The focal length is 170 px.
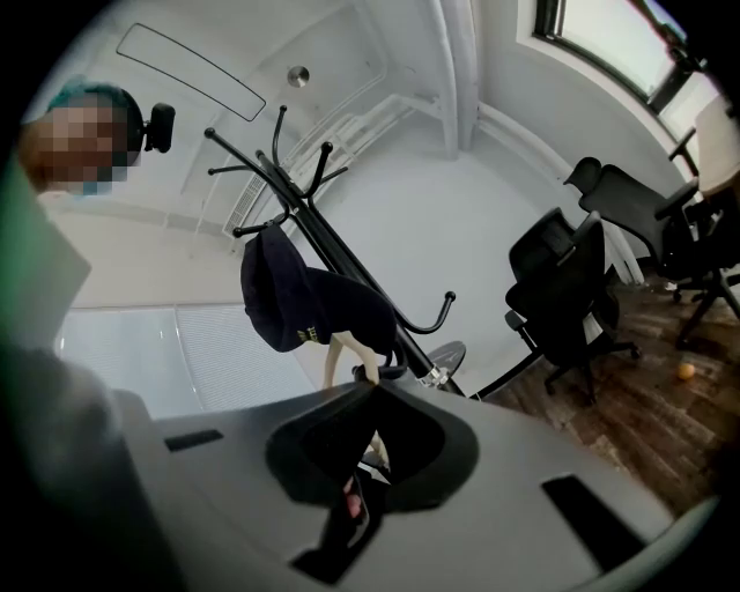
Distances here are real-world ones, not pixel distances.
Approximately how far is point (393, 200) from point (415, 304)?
1117 millimetres

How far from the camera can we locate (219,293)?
1612 mm

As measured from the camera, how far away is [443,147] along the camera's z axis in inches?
59.76

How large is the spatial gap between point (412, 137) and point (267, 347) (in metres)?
2.972

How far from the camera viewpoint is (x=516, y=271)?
1.921 ft

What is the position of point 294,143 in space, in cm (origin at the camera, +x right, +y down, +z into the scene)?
(-96.4, -181.8, 160.8)

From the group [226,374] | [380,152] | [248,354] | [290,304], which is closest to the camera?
[290,304]

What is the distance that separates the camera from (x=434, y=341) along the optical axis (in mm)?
1541

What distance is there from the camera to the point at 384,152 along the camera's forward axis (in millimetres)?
1781

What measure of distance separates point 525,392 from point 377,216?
2.146 m

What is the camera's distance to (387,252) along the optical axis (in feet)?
5.695

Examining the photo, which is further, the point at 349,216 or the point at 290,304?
the point at 349,216

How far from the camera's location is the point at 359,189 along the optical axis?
1891 mm

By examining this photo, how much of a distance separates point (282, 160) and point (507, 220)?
2.527 m

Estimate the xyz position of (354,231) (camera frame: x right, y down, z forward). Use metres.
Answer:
(-0.223, -0.707, 1.894)

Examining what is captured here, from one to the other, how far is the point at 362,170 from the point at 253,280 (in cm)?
225.2

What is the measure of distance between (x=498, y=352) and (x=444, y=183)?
5.563ft

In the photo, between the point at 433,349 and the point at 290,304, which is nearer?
the point at 290,304

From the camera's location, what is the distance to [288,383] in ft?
5.307

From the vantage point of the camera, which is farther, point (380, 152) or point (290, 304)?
point (380, 152)

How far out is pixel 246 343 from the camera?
154.3 cm

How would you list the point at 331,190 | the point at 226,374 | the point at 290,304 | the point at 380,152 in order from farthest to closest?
1. the point at 331,190
2. the point at 380,152
3. the point at 226,374
4. the point at 290,304

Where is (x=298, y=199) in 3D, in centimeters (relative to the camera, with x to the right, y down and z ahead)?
(-15.0, -18.9, 30.6)
